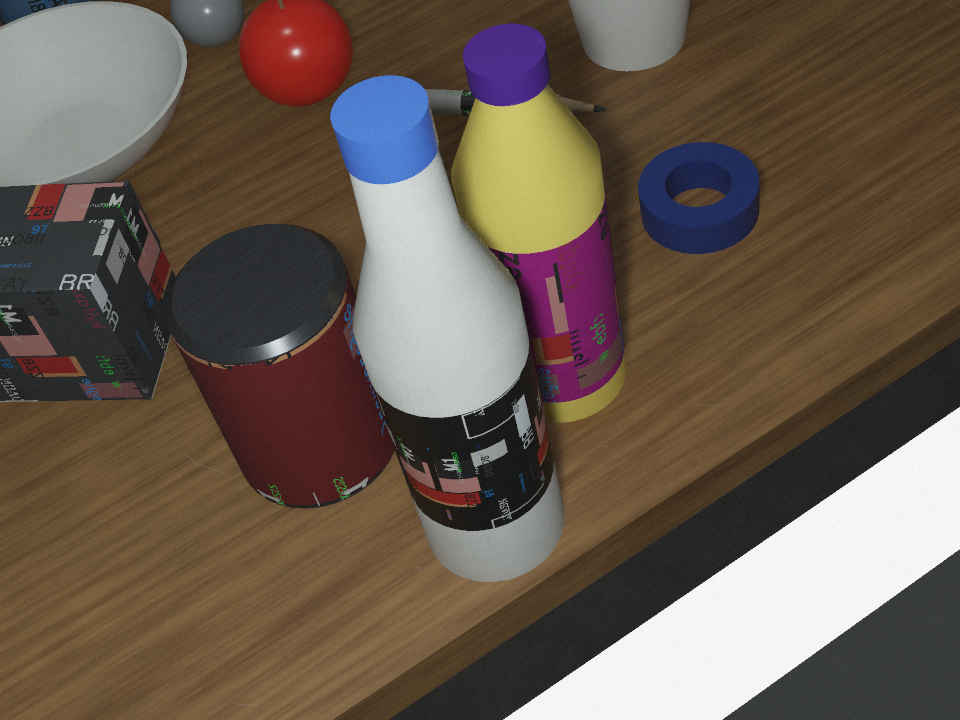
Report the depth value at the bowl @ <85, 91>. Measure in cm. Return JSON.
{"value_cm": 82.1}

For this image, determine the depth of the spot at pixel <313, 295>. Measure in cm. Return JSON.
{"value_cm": 54.3}

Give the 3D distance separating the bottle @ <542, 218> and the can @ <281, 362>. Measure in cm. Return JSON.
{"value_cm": 11.4}

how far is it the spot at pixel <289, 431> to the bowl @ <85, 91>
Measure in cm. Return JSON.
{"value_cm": 35.2}

